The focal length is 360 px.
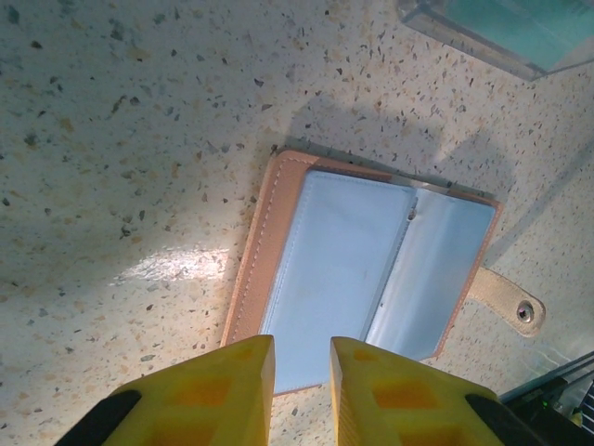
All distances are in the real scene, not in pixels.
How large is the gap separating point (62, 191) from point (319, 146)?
0.081m

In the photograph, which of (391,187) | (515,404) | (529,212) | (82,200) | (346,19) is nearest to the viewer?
(82,200)

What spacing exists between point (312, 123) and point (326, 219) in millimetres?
34

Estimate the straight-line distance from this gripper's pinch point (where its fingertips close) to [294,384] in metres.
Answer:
0.075

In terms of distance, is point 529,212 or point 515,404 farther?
point 515,404

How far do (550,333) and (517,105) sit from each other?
299mm

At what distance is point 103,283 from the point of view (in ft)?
0.347

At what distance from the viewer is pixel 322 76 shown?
0.395ft

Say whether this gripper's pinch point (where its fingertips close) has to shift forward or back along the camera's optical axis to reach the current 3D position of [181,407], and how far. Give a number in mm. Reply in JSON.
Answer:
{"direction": "back", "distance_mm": 34}

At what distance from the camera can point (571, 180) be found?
10.34 inches

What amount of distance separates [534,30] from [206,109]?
0.141 m

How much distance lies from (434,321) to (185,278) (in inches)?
5.79

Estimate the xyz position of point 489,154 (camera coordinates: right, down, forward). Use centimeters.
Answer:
(10.3, -3.6, 19.2)

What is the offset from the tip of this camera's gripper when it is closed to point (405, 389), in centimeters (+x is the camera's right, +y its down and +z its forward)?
(2.0, -0.2, -2.4)

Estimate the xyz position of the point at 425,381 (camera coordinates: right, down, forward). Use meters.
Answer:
(0.024, 0.030, 0.067)

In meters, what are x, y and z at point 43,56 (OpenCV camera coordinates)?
(-0.057, -0.037, 0.080)

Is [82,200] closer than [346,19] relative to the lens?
Yes

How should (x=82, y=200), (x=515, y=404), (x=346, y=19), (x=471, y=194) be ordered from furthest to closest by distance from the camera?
1. (x=515, y=404)
2. (x=471, y=194)
3. (x=346, y=19)
4. (x=82, y=200)

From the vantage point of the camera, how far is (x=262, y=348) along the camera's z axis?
0.263 ft

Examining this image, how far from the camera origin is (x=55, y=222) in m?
0.093

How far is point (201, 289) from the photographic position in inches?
4.92

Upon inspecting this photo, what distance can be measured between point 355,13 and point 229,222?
0.081m

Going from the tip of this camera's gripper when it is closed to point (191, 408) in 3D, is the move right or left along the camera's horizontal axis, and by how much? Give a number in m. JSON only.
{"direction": "left", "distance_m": 0.019}

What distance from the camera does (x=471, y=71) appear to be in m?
0.160

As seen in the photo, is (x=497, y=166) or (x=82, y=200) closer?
(x=82, y=200)

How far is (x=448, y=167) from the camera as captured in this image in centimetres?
17.7

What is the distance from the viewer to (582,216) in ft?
0.993
